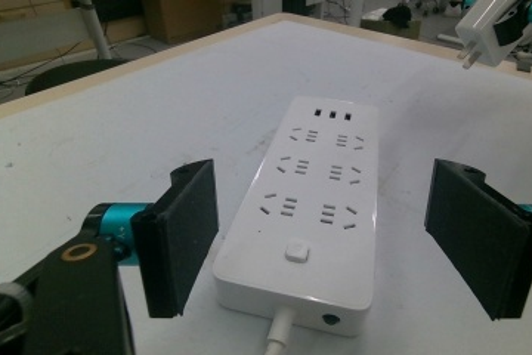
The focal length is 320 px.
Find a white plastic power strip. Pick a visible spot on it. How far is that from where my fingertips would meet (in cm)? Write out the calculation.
Where the fingertips would meet: at (321, 198), depth: about 11.4 cm
White plastic power strip: at (294, 259), depth: about 17.5 cm
Ahead = object depth - fingertip depth = 17.5 - 11.4 = 6.1 cm
Right of the fingertips: about -0.9 cm
Down from the fingertips: about 3.7 cm
Total distance = sqrt(ahead^2 + right^2 + down^2) = sqrt(6.1^2 + (-0.9)^2 + 3.7^2) = 7.2 cm
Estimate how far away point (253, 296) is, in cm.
16.8
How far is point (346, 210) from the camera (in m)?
0.207
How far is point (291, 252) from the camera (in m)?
0.177
